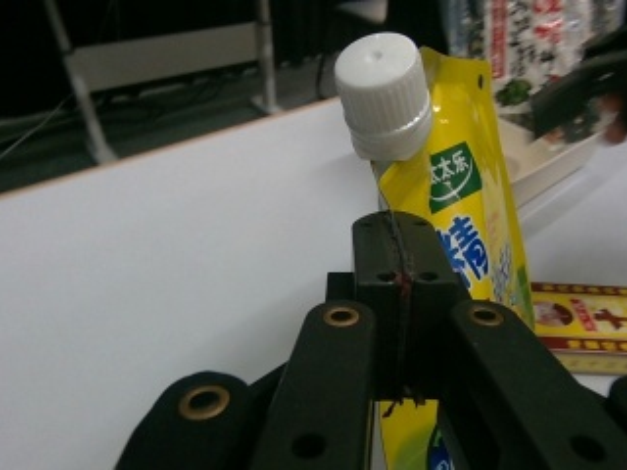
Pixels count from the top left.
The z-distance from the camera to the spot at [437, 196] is 5in.
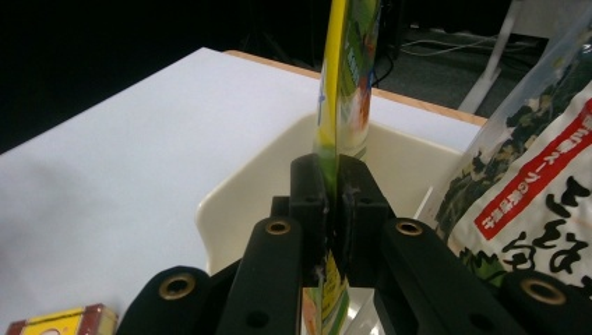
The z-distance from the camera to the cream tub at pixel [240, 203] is 7in.
